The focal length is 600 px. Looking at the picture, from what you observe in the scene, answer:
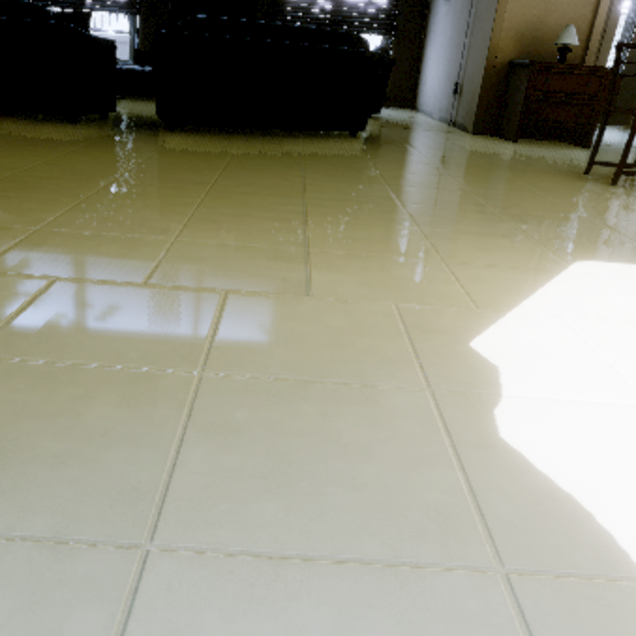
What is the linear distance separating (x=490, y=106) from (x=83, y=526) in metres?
7.39

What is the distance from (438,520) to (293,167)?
3.34 m

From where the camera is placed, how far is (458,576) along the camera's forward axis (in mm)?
818

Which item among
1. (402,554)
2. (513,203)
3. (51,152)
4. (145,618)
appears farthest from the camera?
(51,152)

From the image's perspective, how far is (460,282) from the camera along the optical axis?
2.06 meters

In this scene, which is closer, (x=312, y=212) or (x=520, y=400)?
(x=520, y=400)

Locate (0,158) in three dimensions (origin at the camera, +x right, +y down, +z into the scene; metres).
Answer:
(-1.82, -0.90, 3.41)

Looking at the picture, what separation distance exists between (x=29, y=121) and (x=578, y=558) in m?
5.48

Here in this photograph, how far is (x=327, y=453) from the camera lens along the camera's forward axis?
3.47 feet

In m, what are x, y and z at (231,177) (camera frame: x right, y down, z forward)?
(-0.51, -0.79, 3.49)

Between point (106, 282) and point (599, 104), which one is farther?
point (599, 104)

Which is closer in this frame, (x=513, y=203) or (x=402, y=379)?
(x=402, y=379)

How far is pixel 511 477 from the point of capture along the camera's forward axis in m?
1.05

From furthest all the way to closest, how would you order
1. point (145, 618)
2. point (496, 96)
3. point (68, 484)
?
point (496, 96), point (68, 484), point (145, 618)

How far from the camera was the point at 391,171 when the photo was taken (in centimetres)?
419

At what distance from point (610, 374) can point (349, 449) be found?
2.54ft

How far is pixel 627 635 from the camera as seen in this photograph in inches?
29.9

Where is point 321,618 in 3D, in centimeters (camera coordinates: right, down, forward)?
(0, 38, 73)

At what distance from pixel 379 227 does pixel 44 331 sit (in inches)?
63.8

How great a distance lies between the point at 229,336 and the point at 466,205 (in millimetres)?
2189

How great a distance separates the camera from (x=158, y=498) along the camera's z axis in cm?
90

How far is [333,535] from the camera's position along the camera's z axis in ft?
2.84

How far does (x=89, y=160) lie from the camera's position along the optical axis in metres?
3.60
